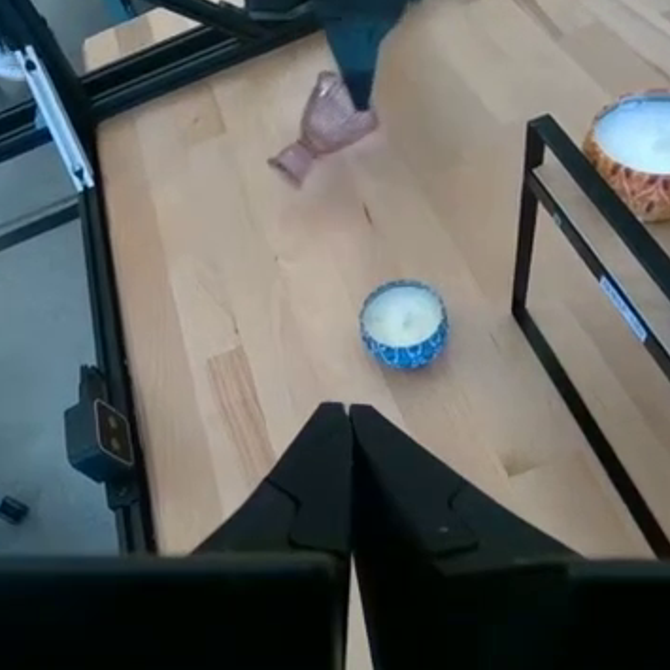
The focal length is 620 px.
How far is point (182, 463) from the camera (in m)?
0.455
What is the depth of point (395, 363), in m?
0.432
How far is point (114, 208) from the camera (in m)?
0.624
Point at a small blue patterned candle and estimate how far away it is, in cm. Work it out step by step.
Pixel: (402, 318)
Edge pixels: (395, 282), (412, 368)
Span in pixels = sqrt((412 - 395)**2 + (368 - 282)**2) = 88 px
Actual span ~ 6.5 cm
Depth = focal length * actual span / span in pixels = 620 * 6.5 / 88 = 45.8 cm
